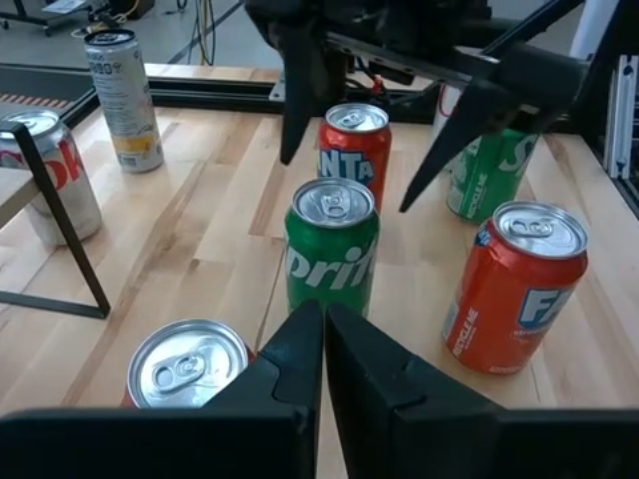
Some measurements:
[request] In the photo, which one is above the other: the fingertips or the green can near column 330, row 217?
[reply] the green can near column 330, row 217
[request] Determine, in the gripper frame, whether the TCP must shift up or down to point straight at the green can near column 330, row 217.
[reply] down
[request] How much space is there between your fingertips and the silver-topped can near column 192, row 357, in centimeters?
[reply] ~11.0 centimeters
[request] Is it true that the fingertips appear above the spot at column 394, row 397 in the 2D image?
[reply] yes
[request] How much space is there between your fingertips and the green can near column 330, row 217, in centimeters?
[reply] ~16.9 centimeters
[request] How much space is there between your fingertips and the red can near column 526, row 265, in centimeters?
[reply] ~19.4 centimeters
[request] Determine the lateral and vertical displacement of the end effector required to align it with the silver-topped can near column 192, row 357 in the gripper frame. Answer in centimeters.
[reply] left 5.3 centimeters, then down 6.3 centimeters
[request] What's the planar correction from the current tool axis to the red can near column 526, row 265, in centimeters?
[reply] right 13.2 centimeters, then down 4.3 centimeters
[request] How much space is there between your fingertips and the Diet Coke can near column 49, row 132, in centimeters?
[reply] ~35.9 centimeters
